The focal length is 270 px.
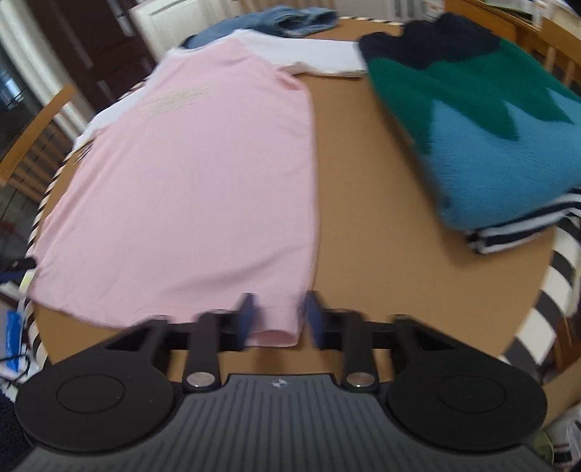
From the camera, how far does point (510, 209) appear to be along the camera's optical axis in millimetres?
145

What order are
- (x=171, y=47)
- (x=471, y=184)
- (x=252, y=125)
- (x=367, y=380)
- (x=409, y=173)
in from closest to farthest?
1. (x=367, y=380)
2. (x=471, y=184)
3. (x=409, y=173)
4. (x=252, y=125)
5. (x=171, y=47)

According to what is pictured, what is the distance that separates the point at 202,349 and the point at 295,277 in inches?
5.13

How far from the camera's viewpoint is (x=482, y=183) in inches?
5.89

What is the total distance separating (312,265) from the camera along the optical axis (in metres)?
0.201

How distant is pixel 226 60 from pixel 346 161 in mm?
340

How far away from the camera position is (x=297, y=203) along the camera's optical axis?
0.761 feet

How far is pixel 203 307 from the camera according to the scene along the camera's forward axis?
0.198 m

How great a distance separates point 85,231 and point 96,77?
6.951 ft

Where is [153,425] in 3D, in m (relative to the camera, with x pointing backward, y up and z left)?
(-0.039, -0.036, 0.024)

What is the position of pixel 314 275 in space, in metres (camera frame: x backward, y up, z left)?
(-0.199, -0.027, -0.026)

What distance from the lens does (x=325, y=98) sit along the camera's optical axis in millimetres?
328

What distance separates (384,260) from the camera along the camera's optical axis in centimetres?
19.6

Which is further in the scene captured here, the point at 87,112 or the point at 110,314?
the point at 87,112

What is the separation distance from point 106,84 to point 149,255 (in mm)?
2198

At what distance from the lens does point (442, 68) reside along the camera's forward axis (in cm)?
23.2

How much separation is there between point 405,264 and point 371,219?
0.158 ft

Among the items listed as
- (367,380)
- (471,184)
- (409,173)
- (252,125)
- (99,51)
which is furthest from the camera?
(99,51)

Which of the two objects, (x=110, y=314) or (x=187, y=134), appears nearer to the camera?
(x=110, y=314)

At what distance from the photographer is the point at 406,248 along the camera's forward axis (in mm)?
197

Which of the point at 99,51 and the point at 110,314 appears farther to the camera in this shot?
the point at 99,51

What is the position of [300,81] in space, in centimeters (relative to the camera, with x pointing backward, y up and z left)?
(-36.2, 23.8, -3.3)

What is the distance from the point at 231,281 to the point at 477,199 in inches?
7.48
